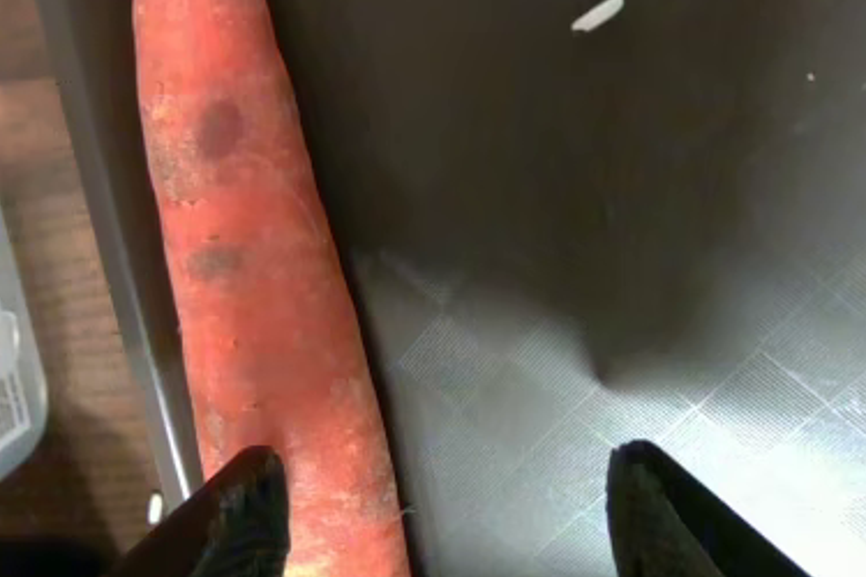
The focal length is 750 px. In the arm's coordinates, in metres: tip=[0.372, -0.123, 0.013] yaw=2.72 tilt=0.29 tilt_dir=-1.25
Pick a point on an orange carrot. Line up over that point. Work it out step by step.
Orange carrot: at (269, 326)
Where the gripper would land: (468, 402)
Offset right in the image ≈ -0.023 m
Offset up in the image ≈ 0.018 m
Image right, in the arm's axes = (cos(yaw), sin(yaw)) = (cos(2.72), sin(2.72)) = (-0.912, 0.409)
Image up, in the arm's axes = (-sin(yaw), cos(yaw)) = (-0.409, -0.912)
Move = offset right × image right + offset up × image up = -0.023 × (-0.912, 0.409) + 0.018 × (-0.409, -0.912) = (0.014, -0.026) m
Goal = tip + move = (0.372, -0.123) + (0.014, -0.026) = (0.386, -0.149) m
Length of the move = √(0.014² + (-0.026)²) = 0.030 m
Lined up already (within 0.02 m)? 0.030 ≥ 0.02, so no
